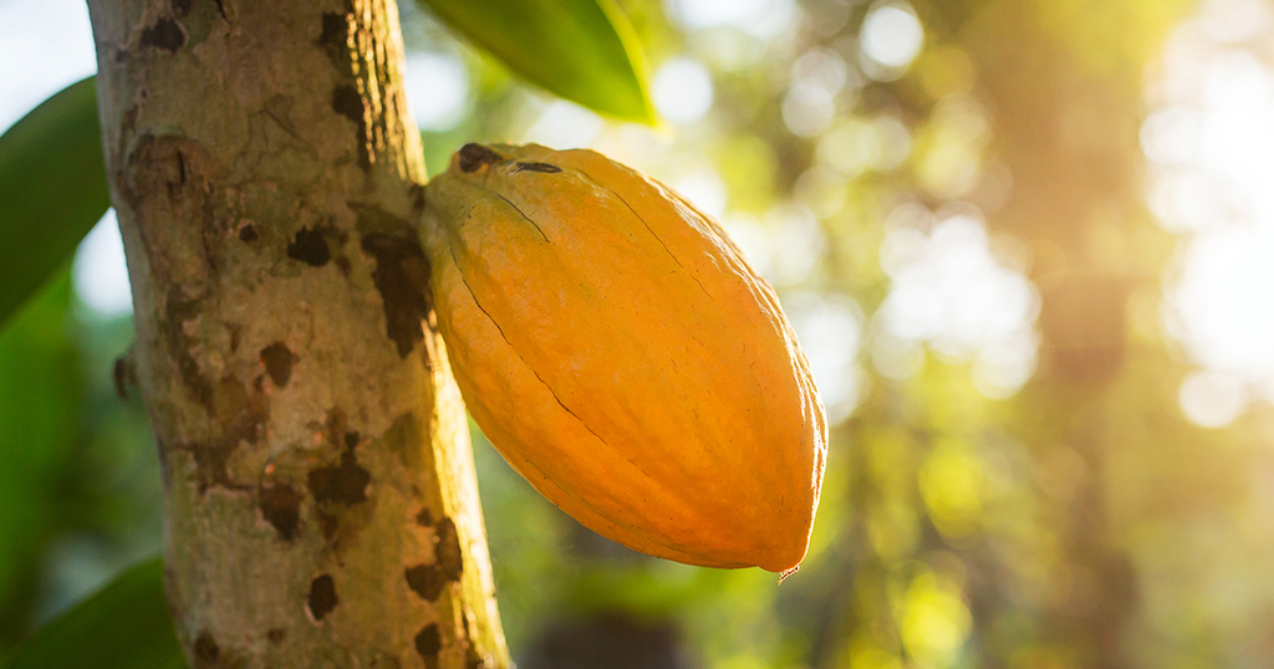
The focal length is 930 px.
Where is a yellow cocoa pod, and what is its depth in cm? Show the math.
Position in the image: (625, 355)
Edges: (453, 159), (800, 557)
Size in the image = sqrt((800 - 453)^2 + (557 - 159)^2) = 528 px
True size ≈ 17.5 cm
Depth = focal length * true size / size in the image = 930 * 17.5 / 528 = 30.8 cm
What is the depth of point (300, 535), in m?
0.312
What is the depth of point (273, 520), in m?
0.310
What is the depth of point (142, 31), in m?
0.331
